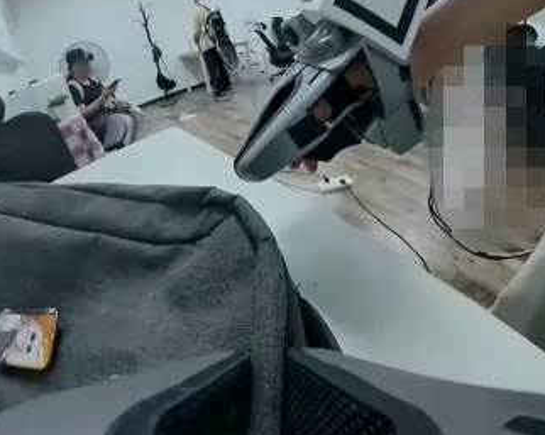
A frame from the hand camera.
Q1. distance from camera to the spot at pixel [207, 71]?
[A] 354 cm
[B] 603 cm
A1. A

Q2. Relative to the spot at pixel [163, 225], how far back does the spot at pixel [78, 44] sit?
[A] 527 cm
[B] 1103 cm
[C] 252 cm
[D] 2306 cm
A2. C

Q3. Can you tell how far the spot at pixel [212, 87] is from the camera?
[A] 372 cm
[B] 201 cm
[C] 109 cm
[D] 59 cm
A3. A

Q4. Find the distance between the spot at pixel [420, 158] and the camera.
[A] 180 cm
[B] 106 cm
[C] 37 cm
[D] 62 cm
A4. A

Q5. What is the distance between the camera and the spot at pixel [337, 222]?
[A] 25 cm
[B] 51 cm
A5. A

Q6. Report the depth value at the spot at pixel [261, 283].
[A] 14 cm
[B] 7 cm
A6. A

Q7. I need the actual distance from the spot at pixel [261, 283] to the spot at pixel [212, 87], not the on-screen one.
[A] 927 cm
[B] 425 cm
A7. B

